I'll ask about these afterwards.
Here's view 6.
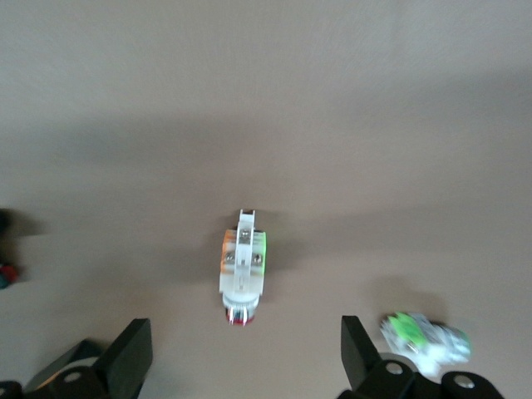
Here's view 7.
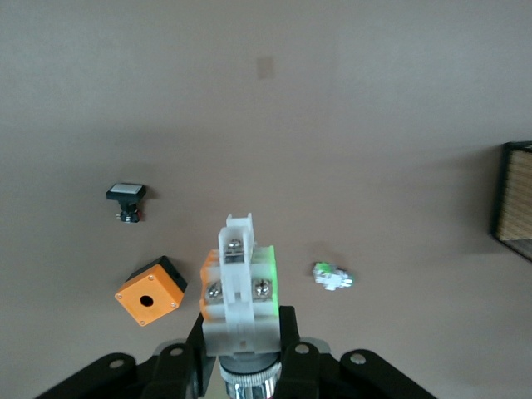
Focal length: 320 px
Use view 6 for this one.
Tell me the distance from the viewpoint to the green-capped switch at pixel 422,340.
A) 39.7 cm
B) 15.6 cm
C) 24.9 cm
C
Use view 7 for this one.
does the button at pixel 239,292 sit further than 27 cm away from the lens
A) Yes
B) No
B
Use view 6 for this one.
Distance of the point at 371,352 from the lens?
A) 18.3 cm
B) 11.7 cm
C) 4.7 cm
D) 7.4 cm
B
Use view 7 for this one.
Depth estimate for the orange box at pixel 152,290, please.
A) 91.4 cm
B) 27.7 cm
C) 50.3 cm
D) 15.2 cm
C
